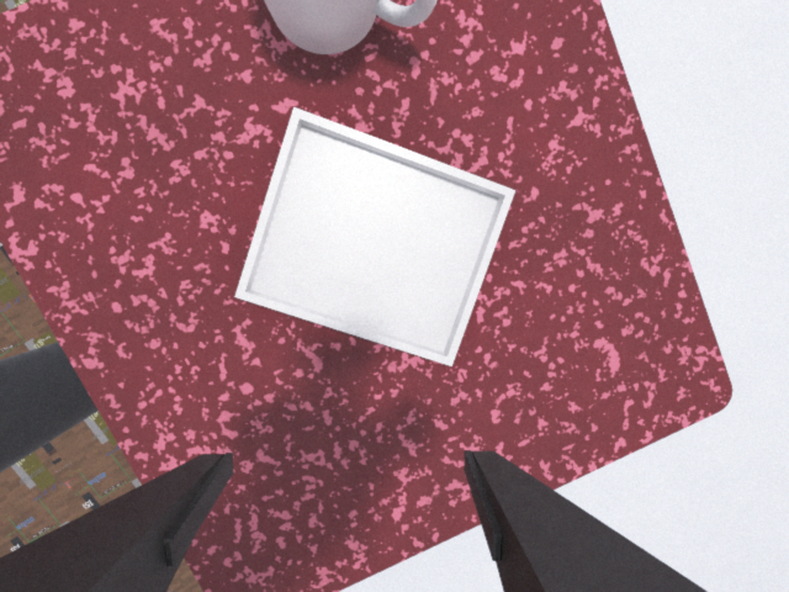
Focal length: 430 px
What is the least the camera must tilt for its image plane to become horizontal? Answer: Around 8 degrees
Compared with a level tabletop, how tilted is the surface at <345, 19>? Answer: Around 88 degrees
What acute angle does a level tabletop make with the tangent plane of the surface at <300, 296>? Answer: Around 1 degree
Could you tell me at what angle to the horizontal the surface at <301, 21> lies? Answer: Around 88 degrees
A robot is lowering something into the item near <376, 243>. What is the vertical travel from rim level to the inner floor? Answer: Around 1.3 centimeters
